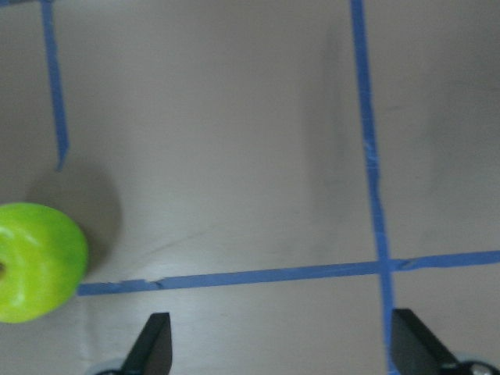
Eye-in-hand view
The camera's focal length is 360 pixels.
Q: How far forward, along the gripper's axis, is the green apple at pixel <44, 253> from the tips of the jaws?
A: Around 0.080 metres
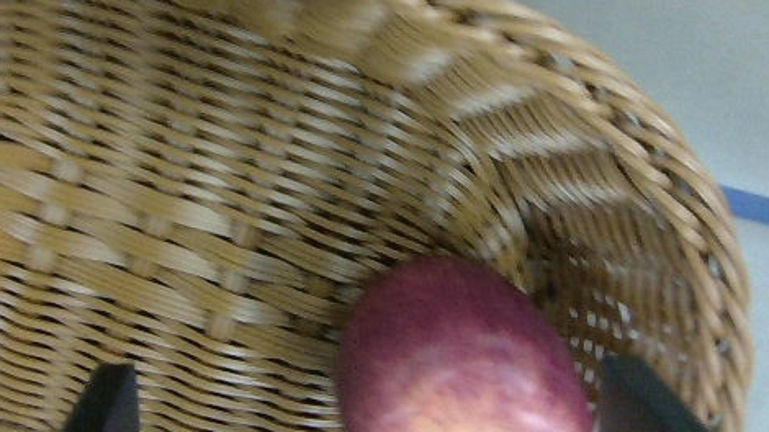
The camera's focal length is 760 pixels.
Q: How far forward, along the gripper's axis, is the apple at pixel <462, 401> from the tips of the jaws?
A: Around 0.052 metres
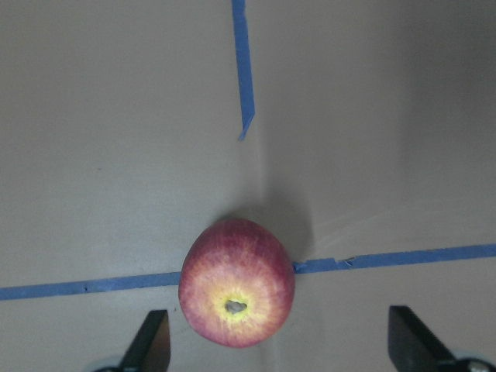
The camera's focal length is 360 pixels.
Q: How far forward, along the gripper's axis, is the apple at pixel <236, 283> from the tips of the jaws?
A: Around 0.039 metres
